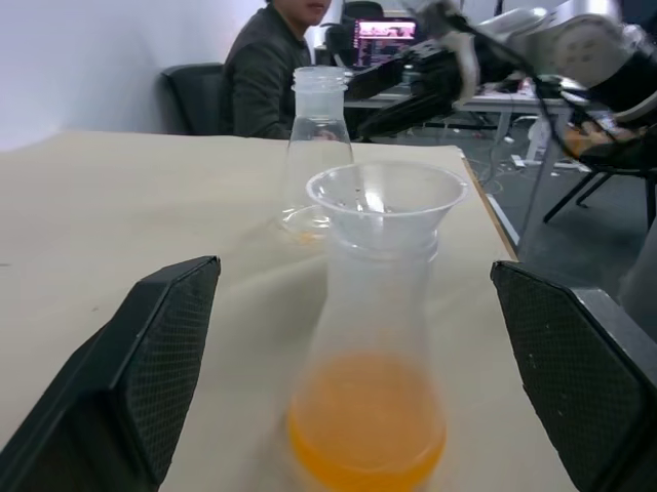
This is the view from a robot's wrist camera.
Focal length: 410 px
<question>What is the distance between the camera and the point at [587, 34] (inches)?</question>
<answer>approx. 12.3 in</answer>
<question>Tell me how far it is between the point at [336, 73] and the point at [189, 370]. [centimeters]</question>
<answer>approx. 27.3 cm</answer>
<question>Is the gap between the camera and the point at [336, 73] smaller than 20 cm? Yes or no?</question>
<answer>no</answer>
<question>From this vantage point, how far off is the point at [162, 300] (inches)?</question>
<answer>approx. 2.7 in</answer>
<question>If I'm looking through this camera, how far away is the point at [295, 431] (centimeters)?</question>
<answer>approx. 19.4 cm</answer>
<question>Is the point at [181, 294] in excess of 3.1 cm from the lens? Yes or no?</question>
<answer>yes</answer>
